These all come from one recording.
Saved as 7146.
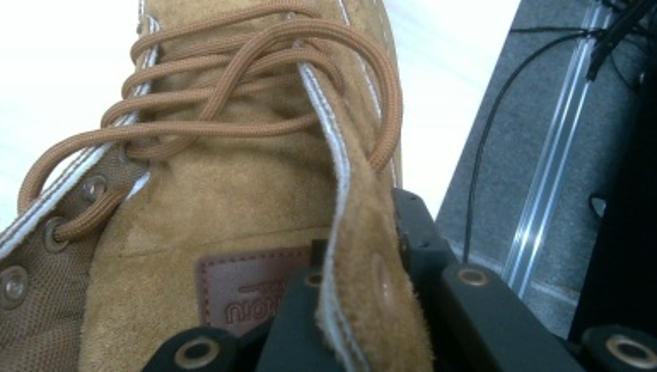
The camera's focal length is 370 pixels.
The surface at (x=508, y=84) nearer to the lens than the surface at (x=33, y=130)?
no
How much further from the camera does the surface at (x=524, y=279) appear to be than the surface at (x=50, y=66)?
approximately 79.9 cm
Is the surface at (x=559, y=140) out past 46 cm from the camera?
yes
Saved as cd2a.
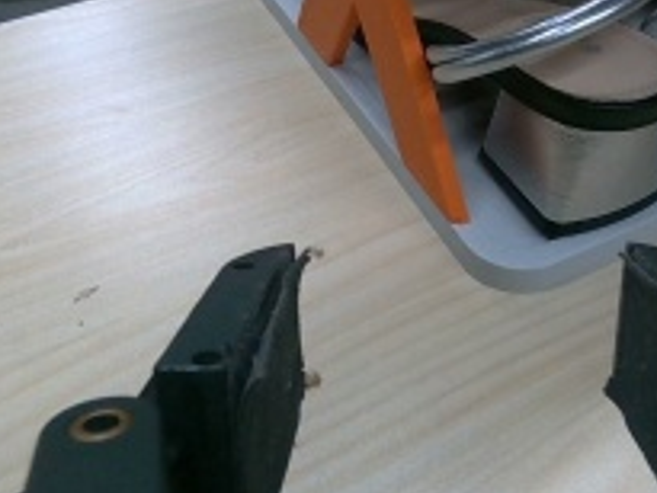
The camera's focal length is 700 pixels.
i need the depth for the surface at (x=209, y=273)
approximately 25.0 cm
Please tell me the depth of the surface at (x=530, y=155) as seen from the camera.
approximately 22.3 cm
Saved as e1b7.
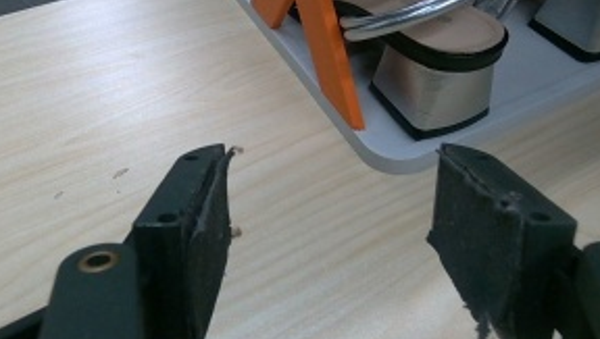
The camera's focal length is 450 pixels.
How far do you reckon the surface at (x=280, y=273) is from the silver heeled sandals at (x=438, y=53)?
approximately 12.4 cm
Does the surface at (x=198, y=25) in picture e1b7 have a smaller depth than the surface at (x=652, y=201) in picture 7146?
yes
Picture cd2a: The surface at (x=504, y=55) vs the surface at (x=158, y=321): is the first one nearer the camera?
yes
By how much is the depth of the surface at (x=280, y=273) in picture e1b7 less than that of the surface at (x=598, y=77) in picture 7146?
87.1 cm
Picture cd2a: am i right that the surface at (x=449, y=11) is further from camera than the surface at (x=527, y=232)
yes
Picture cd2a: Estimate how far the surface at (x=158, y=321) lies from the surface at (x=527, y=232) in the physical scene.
approximately 12.8 cm
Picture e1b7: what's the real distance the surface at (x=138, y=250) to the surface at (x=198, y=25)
approximately 28.8 cm
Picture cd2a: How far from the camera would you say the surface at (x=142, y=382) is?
approximately 22.4 cm
